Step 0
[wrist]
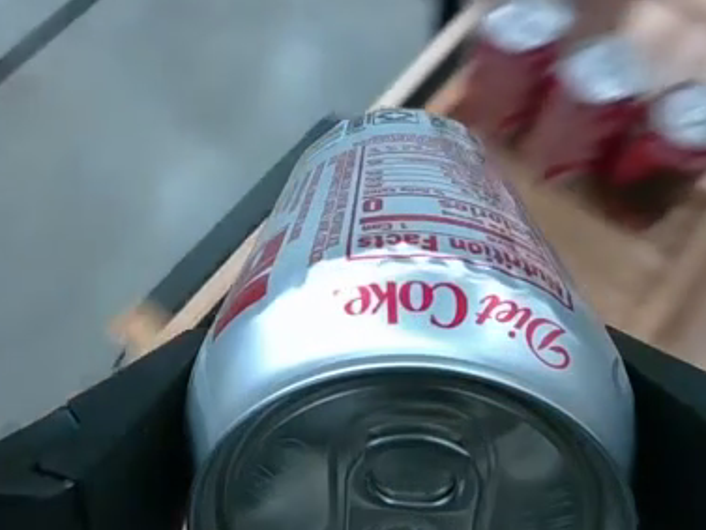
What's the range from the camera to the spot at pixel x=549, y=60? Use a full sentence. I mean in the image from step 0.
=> The spot at pixel x=549, y=60 sits 43.0cm from the camera.
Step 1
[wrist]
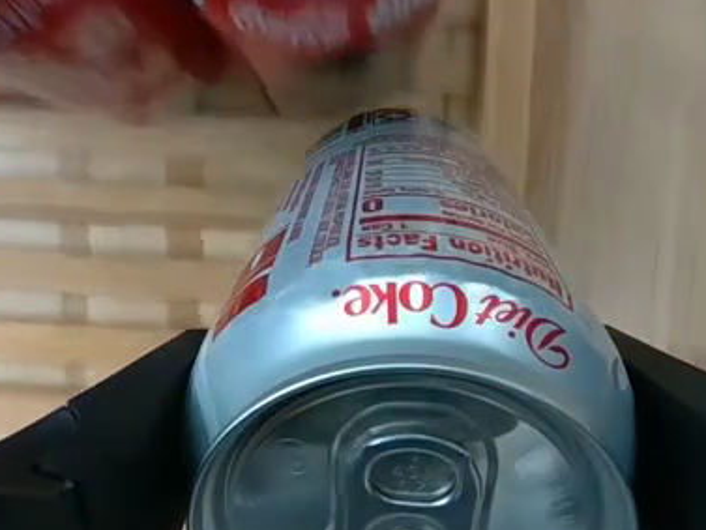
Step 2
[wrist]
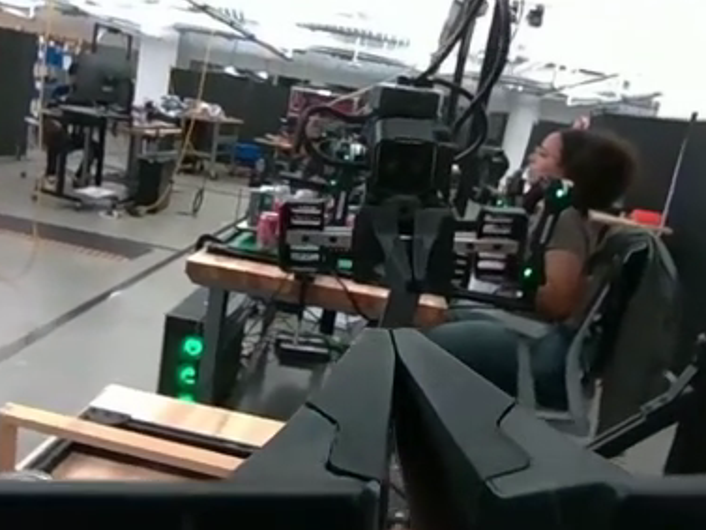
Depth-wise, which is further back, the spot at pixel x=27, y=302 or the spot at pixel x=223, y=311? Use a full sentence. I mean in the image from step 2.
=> Seen from the camera, of the spot at pixel x=27, y=302 and the spot at pixel x=223, y=311 the further one is the spot at pixel x=27, y=302.
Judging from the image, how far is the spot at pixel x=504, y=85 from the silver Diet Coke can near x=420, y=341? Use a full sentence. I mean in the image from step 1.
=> A straight line from the spot at pixel x=504, y=85 to the silver Diet Coke can near x=420, y=341 would be 16.3cm long.
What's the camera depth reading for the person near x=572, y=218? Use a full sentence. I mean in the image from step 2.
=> The person near x=572, y=218 appears at a camera distance of 201.4cm.
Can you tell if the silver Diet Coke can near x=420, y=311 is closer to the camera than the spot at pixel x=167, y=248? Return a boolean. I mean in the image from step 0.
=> true
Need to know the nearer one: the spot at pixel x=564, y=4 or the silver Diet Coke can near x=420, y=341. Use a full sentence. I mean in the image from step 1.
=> Of the spot at pixel x=564, y=4 and the silver Diet Coke can near x=420, y=341, the camera is closer to the silver Diet Coke can near x=420, y=341.
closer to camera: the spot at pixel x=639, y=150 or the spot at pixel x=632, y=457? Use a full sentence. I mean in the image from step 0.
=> Comparing the spot at pixel x=639, y=150 and the spot at pixel x=632, y=457, the smaller distance from the camera belongs to the spot at pixel x=632, y=457.
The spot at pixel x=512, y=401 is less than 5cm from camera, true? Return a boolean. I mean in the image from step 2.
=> false
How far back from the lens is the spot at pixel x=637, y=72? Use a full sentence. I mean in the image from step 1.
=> Seen from the camera, the spot at pixel x=637, y=72 lies at a depth of 22.6cm.
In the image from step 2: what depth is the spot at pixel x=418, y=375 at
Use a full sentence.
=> The spot at pixel x=418, y=375 is at a depth of 8.5cm.
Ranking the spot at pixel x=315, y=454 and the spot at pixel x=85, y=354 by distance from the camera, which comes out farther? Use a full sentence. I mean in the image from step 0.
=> Between the spot at pixel x=85, y=354 and the spot at pixel x=315, y=454, the one that lies farther from the camera is the spot at pixel x=85, y=354.
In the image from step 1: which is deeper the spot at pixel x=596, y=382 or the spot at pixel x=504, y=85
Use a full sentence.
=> Of the spot at pixel x=596, y=382 and the spot at pixel x=504, y=85, the one with the larger depth is the spot at pixel x=504, y=85.
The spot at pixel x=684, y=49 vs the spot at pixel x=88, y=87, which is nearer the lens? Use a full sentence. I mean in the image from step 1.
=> Looking at the spot at pixel x=684, y=49 and the spot at pixel x=88, y=87, the camera sits closer to the spot at pixel x=88, y=87.
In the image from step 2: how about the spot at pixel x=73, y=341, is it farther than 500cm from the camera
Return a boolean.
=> false
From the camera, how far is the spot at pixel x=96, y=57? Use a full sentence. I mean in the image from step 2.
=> The camera sees the spot at pixel x=96, y=57 at a depth of 528.8cm.
